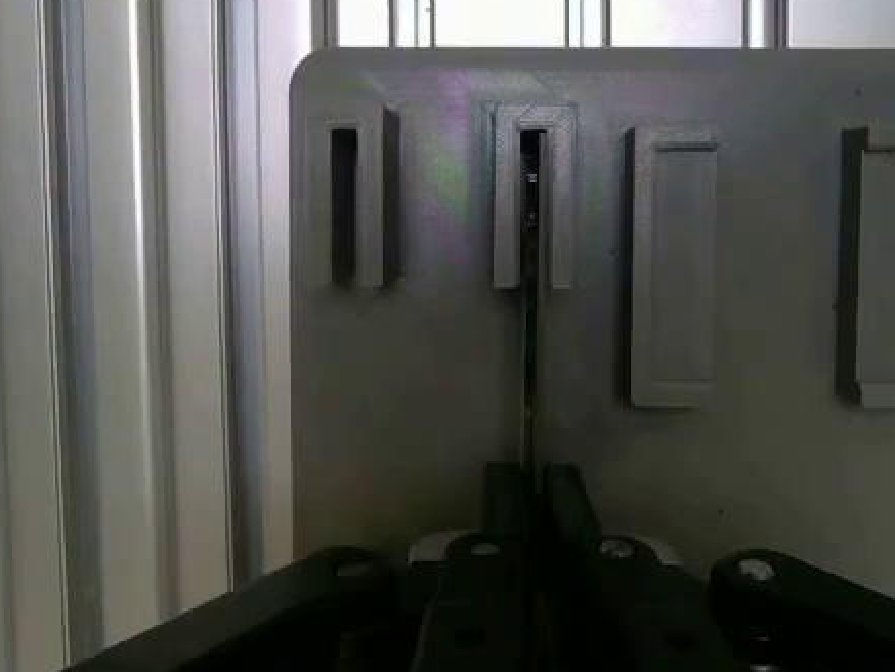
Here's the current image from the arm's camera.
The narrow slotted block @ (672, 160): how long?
~5.7 cm.
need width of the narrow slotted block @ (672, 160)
~1.7 cm.
